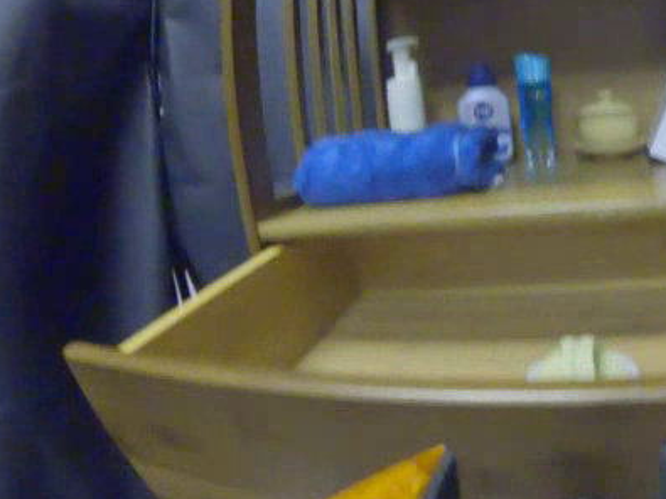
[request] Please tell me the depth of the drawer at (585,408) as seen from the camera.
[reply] I'd say 16.7 cm.
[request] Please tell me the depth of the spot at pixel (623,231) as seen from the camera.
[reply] I'd say 43.2 cm.
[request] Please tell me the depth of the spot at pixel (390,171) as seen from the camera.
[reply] I'd say 44.2 cm.
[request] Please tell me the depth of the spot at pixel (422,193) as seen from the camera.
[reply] I'd say 44.4 cm.
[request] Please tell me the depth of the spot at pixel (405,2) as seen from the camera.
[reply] I'd say 67.4 cm.
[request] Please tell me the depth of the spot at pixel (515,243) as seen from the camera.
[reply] I'd say 48.1 cm.
